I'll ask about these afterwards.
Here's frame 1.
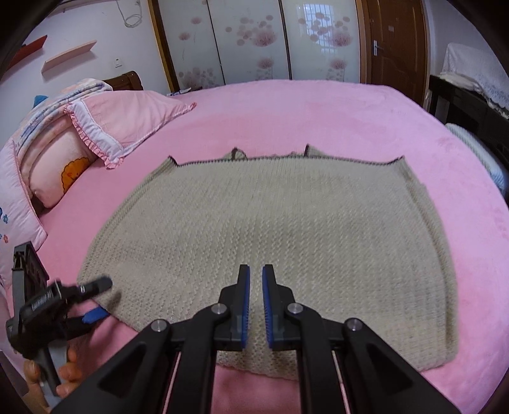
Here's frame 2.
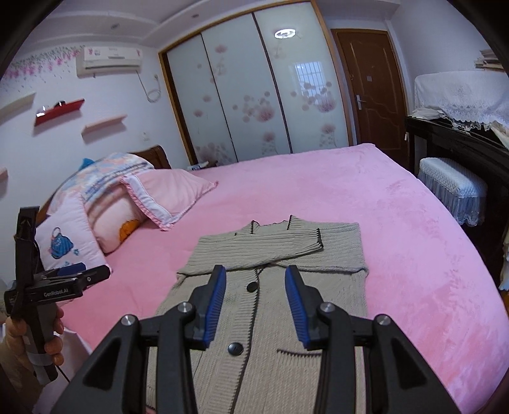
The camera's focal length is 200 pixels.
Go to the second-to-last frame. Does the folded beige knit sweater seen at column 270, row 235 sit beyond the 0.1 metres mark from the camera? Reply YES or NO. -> YES
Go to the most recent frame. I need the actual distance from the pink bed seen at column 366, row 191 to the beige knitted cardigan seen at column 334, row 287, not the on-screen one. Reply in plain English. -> My estimate is 0.476 metres.
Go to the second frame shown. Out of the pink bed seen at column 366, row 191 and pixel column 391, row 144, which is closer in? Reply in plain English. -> The pink bed seen at column 366, row 191 is the nearer one.
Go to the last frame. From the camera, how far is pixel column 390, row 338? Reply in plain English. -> The depth is 0.049 metres.
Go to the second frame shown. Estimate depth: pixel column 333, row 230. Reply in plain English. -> 0.520 metres.
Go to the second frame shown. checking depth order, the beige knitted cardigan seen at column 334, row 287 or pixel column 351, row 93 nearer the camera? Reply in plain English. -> Pretty sure it's the beige knitted cardigan seen at column 334, row 287.
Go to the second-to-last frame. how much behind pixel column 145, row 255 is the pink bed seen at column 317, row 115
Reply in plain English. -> The pink bed seen at column 317, row 115 is farther by 0.266 metres.
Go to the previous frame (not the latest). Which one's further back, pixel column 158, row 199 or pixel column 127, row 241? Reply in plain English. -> Pixel column 158, row 199, I'd say.
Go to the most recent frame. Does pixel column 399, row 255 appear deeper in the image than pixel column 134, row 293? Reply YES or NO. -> NO
